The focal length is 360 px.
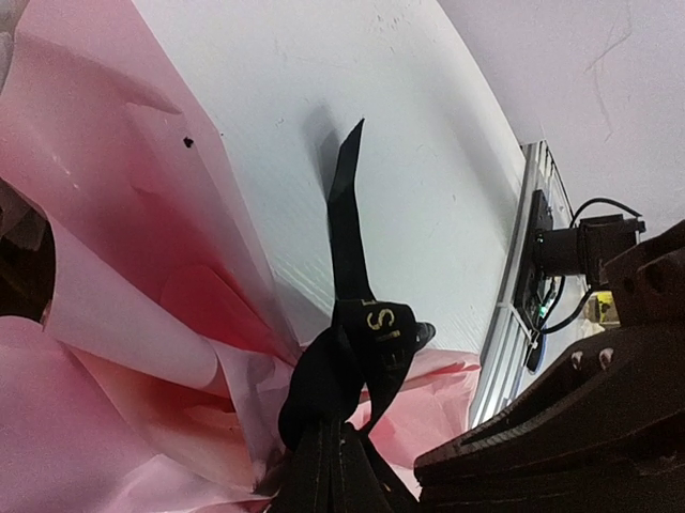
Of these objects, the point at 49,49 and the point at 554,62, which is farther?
the point at 554,62

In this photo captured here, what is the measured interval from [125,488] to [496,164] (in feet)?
1.51

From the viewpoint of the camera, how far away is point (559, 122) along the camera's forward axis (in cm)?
45.1

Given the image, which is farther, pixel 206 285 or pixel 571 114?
pixel 571 114

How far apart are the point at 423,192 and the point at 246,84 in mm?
169

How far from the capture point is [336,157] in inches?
9.24

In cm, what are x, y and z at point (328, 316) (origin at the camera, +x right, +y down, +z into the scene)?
(-0.3, 4.1, 21.8)

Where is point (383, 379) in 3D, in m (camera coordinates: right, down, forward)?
(0.017, 0.044, 0.118)

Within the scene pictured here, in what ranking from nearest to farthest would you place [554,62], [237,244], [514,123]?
[237,244] < [554,62] < [514,123]

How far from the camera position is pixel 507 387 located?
0.36 m

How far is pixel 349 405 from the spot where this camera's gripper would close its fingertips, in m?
0.01

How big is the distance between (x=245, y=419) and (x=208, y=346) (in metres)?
0.02

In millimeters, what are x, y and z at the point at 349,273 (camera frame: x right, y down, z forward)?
(10, 15, 231)

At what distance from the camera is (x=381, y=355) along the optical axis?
0.12 m

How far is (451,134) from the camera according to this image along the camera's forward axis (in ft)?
1.12

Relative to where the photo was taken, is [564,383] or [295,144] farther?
[295,144]

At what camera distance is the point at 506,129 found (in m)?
0.45

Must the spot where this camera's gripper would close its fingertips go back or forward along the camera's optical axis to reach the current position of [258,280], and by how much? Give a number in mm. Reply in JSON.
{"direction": "forward", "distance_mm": 20}

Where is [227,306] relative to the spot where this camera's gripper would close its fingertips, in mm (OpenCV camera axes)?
(-36, -33, 26)

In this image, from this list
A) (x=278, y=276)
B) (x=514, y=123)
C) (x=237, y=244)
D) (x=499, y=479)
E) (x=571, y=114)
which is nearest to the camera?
(x=499, y=479)

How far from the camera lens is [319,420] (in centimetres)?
8.9

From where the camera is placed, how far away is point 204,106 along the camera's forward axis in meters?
0.17

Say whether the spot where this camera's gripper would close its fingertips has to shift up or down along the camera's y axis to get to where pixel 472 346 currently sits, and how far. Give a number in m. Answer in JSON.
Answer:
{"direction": "down", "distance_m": 0.044}

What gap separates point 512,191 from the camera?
17.24 inches

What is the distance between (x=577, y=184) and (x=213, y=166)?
624mm

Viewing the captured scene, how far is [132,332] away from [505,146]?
487mm

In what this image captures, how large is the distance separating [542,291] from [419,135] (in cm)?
27.7
